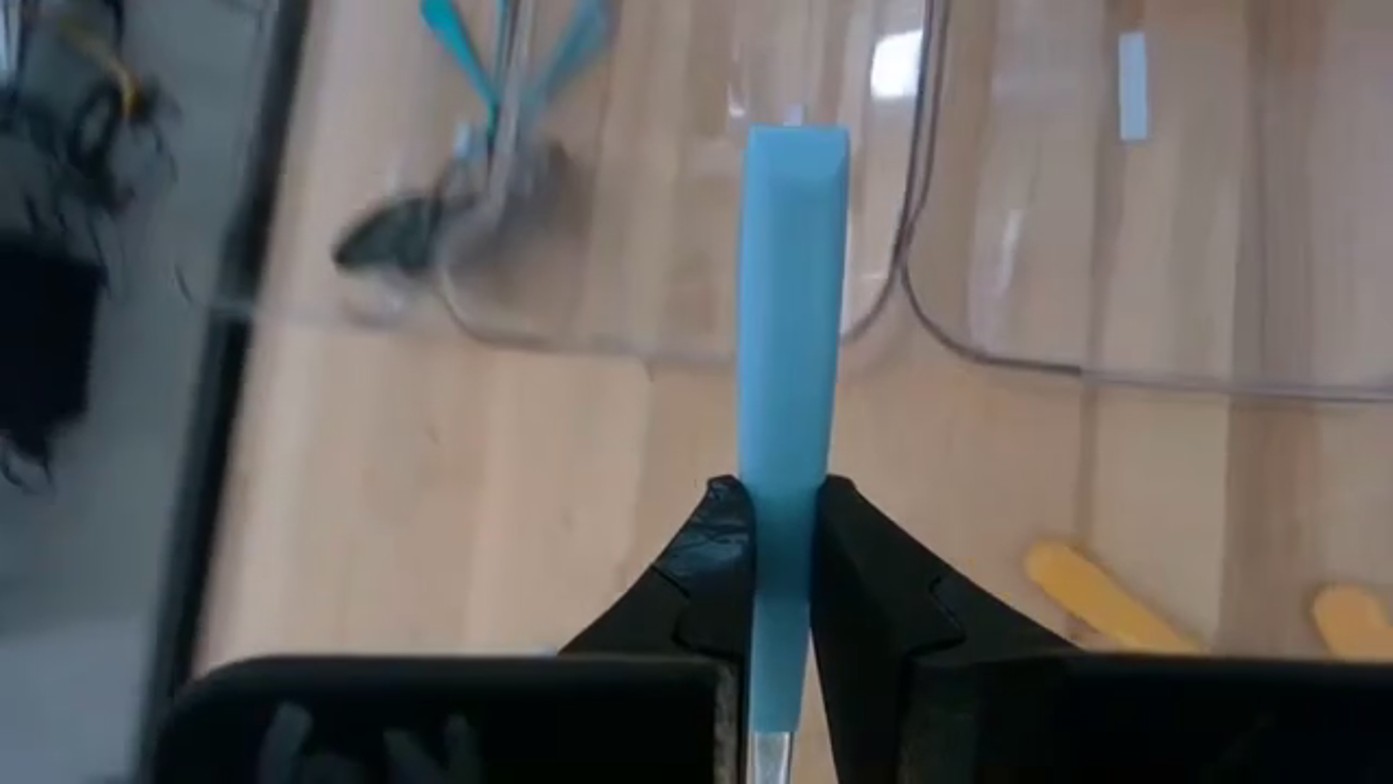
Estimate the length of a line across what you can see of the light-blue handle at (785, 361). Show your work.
Physical span ≈ 8.6 cm
Edges: (765, 731), (799, 126)
Span in pixels = √((799 - 765)² + (731 - 126)²) = 606 px
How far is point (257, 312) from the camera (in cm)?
47.4
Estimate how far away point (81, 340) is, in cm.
212.8
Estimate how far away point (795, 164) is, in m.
0.089
